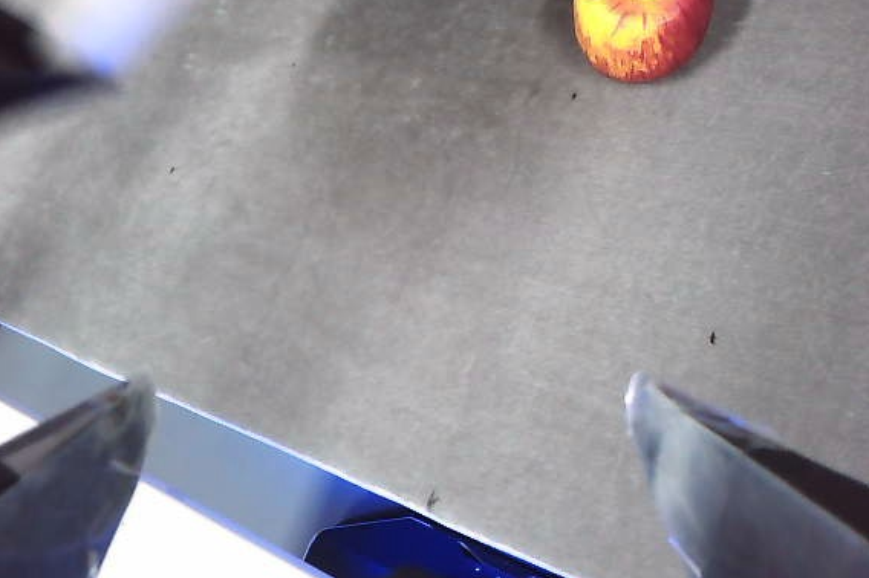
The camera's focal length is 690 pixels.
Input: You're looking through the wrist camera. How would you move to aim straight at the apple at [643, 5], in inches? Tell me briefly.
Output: Roughly 4.9 in to the right and 2.6 in up.
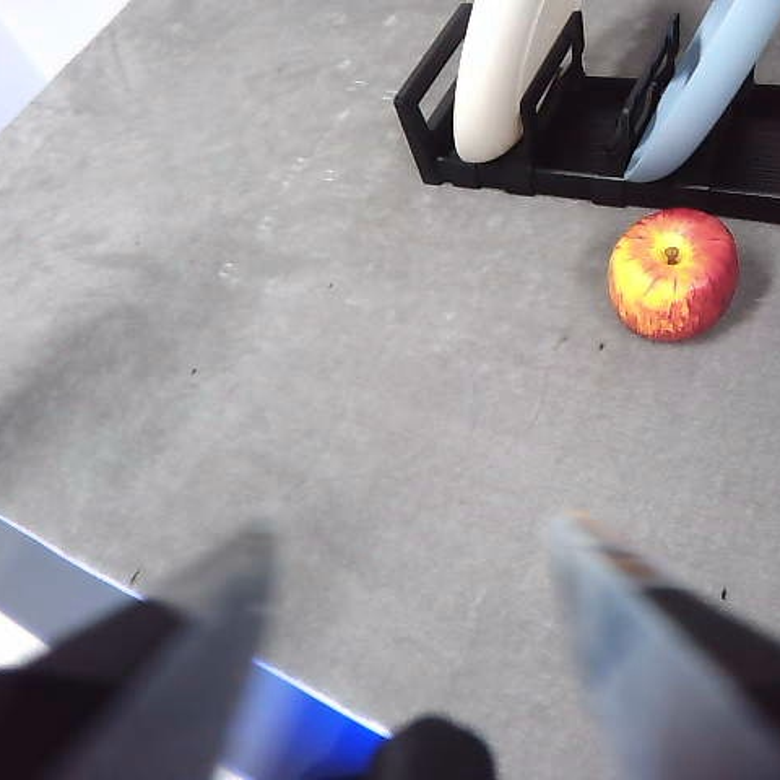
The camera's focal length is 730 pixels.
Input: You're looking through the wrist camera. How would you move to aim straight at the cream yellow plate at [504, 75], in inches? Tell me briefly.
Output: Roughly 2.1 in to the right and 3.5 in up.
